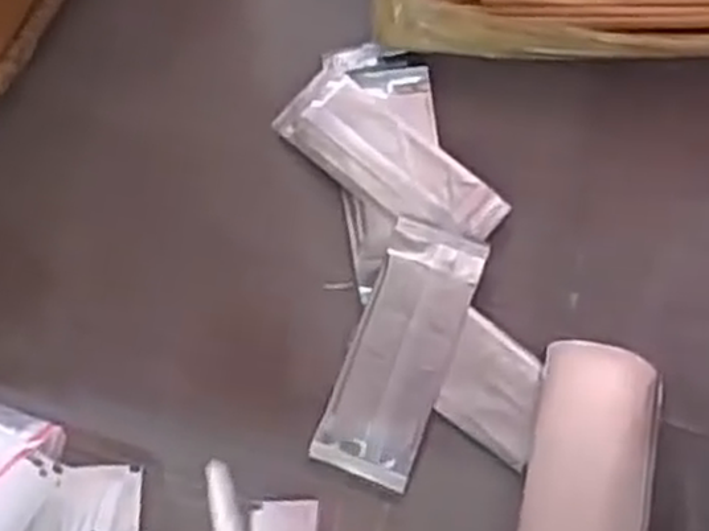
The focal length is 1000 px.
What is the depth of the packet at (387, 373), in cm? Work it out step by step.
Edge pixels: (442, 231), (355, 477)
True size ≈ 12.6 cm
Size in the image = √((442 − 355)² + (477 − 231)²) = 261 px
Distance = focal length × true size ÷ size in the image = 1000 × 12.6 ÷ 261 = 48.3 cm
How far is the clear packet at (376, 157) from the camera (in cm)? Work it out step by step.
Edge pixels: (309, 82), (491, 235)
True size ≈ 12.3 cm
Size in the image = √((491 − 309)² + (235 − 82)²) = 238 px
Distance = focal length × true size ÷ size in the image = 1000 × 12.3 ÷ 238 = 51.7 cm
